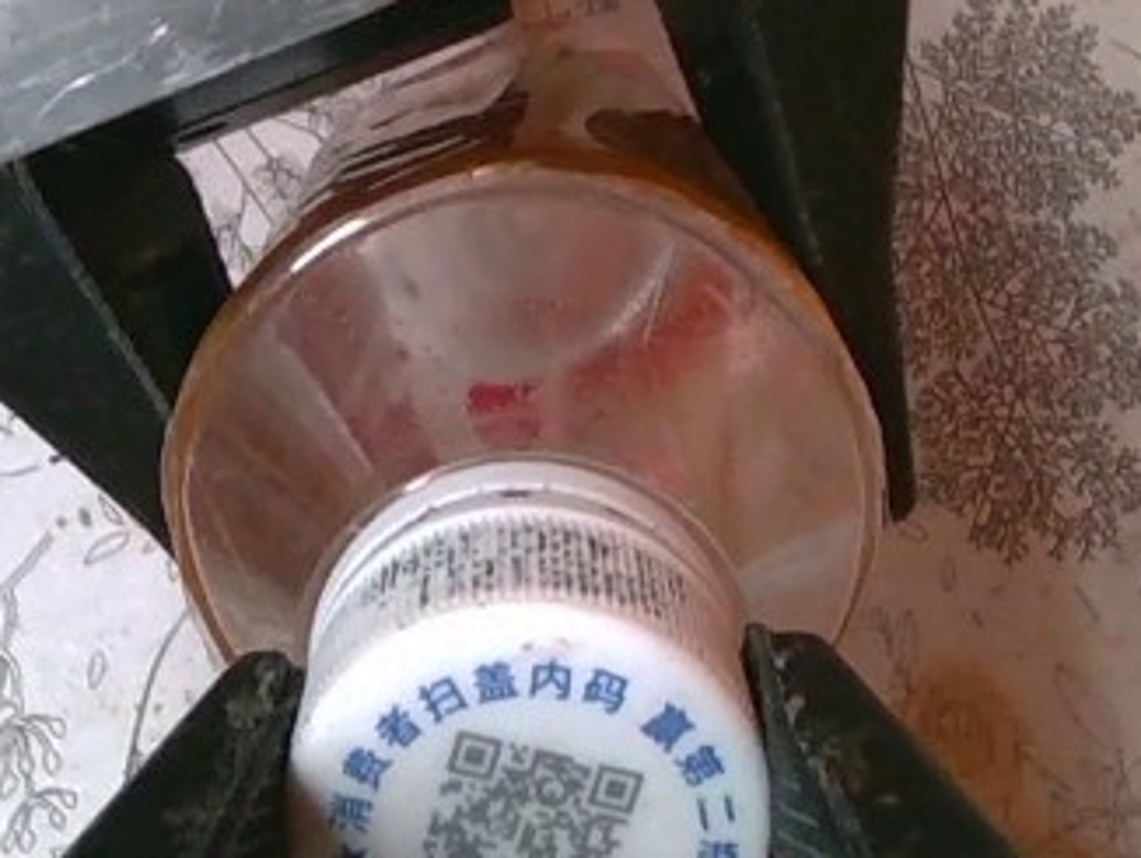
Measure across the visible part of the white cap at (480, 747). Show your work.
Actual span ≈ 2.8 cm
Edge pixels: (288, 747), (761, 747)
Apparent span = 761 − 288 = 473 px
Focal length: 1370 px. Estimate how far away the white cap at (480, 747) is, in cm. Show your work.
Depth = focal length × actual span ÷ apparent span = 1370 × 2.8 ÷ 473 = 8.1 cm
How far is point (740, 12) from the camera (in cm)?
13.2
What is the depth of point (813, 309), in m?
0.12
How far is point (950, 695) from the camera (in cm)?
29.1
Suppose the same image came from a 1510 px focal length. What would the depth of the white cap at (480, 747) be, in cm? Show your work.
Depth = focal length × actual span ÷ apparent span = 1510 × 2.8 ÷ 473 = 8.9 cm
